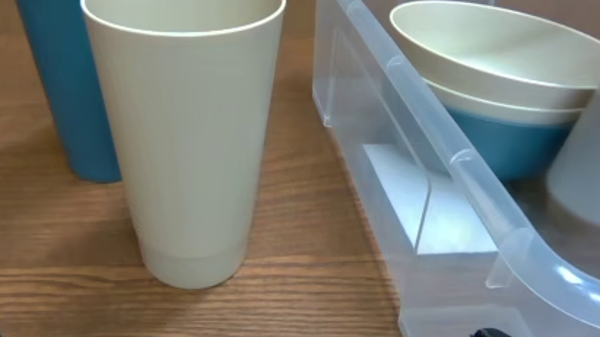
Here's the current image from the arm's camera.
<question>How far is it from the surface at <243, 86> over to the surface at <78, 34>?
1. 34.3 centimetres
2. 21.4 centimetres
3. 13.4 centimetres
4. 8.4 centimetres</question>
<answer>3. 13.4 centimetres</answer>
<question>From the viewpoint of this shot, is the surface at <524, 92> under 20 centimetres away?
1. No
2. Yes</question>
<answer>1. No</answer>
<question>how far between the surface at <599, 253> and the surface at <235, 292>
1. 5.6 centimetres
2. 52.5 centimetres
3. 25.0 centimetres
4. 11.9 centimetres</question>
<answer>3. 25.0 centimetres</answer>
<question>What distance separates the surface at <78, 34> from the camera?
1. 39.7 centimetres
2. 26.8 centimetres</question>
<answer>2. 26.8 centimetres</answer>
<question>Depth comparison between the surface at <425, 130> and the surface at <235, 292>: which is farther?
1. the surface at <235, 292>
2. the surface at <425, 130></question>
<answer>1. the surface at <235, 292></answer>
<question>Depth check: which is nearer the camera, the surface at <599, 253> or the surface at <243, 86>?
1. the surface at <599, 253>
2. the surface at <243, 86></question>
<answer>2. the surface at <243, 86></answer>
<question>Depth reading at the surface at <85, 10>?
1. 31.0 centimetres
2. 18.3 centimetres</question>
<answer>2. 18.3 centimetres</answer>
